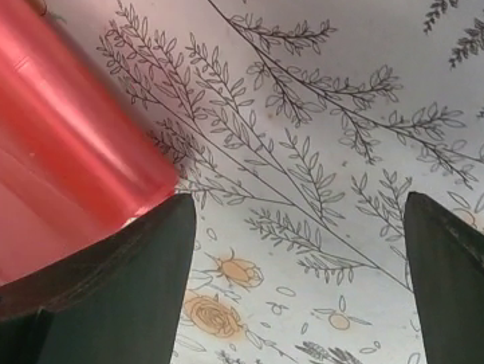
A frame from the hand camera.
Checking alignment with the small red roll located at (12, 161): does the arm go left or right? left
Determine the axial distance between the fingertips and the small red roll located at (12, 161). 1.1 inches
